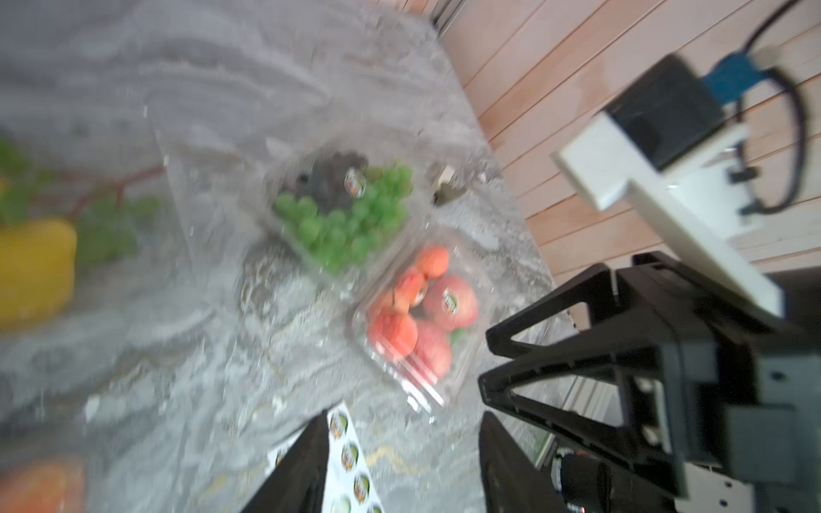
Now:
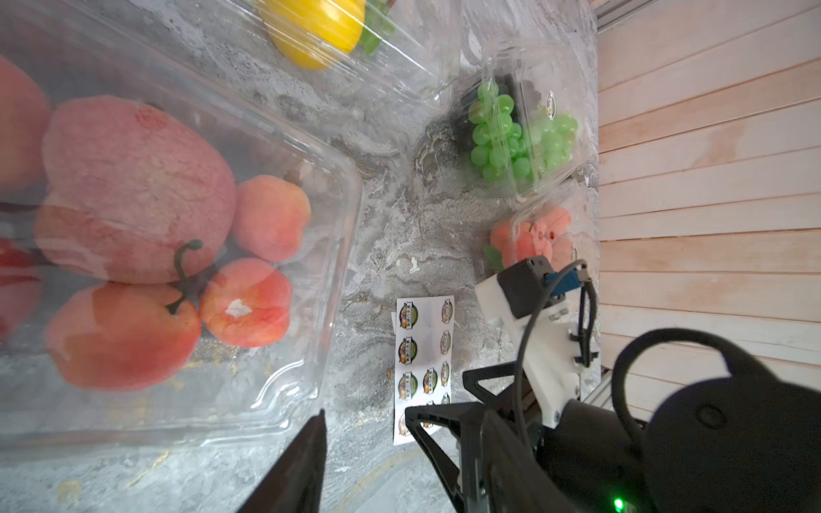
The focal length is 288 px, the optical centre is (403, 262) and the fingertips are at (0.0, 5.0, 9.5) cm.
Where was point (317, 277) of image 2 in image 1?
[148, 500]
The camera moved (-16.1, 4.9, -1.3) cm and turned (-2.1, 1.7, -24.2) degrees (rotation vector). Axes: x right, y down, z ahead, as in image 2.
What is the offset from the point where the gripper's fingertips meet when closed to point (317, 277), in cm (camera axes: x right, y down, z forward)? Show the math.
In image 1: (148, 500)
Lens distortion: small
With the camera's turn undone = (148, 500) rotated by (2.1, -1.7, 24.2) degrees = (64, 363)
Parallax in x = 64 - 317 = -253 px
Pixels from centre = 64 - 403 = -339 px
Depth = (focal length * move right - pixels from centre * move ahead) / parallax = (288 * (-16.1) - (-339) * (-1.3)) / (-253) = (-4636.8 - 440.7) / (-253) = -5077.5 / (-253) = 20.1 cm
Right of the camera = (x - centre x) * depth / focal length = (317 - 403) * 20.1 / 288 = -6.0 cm
Down from the camera = (y - centre y) * depth / focal length = (277 - 262) * 20.1 / 288 = 1.0 cm
Offset = (right, down, depth) - fingertips = (-6.0, 1.0, 20.1) - (0.0, 5.0, 9.5) = (-6.0, -4.0, 10.6) cm
Would closing now pinch that exact spot? no
